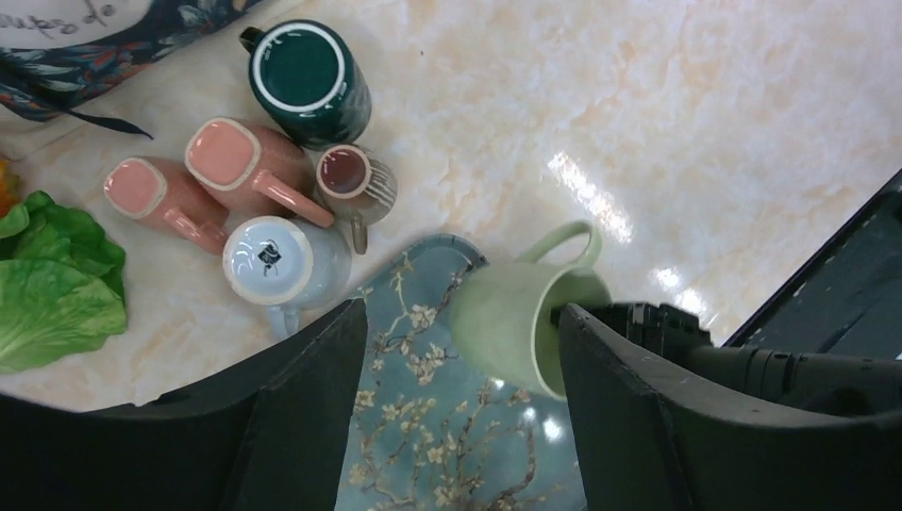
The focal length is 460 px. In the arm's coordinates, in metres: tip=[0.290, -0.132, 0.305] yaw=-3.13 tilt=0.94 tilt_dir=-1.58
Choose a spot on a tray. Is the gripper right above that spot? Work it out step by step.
Tray: at (457, 427)
Spot straight below the gripper: (450, 298)
Error right in the image ≈ 0.008 m
Error up in the image ≈ -0.120 m
Image right, in the arm's axes = (cos(yaw), sin(yaw)) = (cos(-3.13), sin(-3.13)) = (-1.000, -0.012)
Image up, in the arm's axes = (-sin(yaw), cos(yaw)) = (0.012, -1.000)
Move = error right × image right + error up × image up = 0.008 × (-1.000, -0.012) + (-0.120) × (0.012, -1.000) = (-0.009, 0.120) m
New position = tip + move = (0.290, -0.132) + (-0.009, 0.120) = (0.281, -0.012) m
Distance to move = √((-0.009)² + 0.120²) = 0.120 m
Lined up (within 0.02 m)? 0.120 ≥ 0.02, so no
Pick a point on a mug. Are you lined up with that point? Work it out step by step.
Mug: at (527, 326)
Spot straight below the gripper: (450, 298)
Error right in the image ≈ 0.044 m
Error up in the image ≈ -0.014 m
Image right, in the arm's axes = (cos(yaw), sin(yaw)) = (cos(-3.13), sin(-3.13)) = (-1.000, -0.012)
Image up, in the arm's axes = (-sin(yaw), cos(yaw)) = (0.012, -1.000)
Move = error right × image right + error up × image up = 0.044 × (-1.000, -0.012) + (-0.014) × (0.012, -1.000) = (-0.044, 0.013) m
New position = tip + move = (0.290, -0.132) + (-0.044, 0.013) = (0.246, -0.119) m
Distance to move = √((-0.044)² + 0.013²) = 0.046 m
Lined up (within 0.02 m)? 0.046 ≥ 0.02, so no
